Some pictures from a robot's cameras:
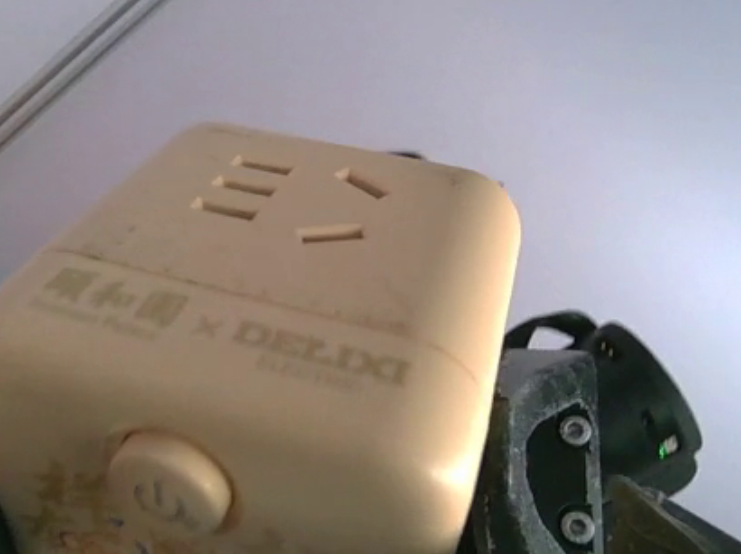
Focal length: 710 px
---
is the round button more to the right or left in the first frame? Left.
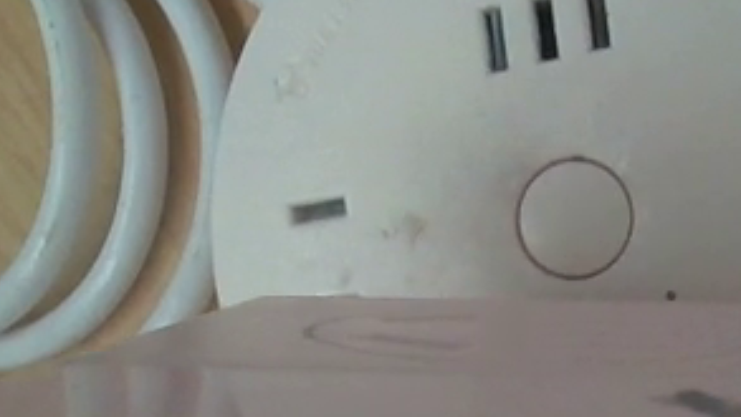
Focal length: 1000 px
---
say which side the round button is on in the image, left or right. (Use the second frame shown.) Right.
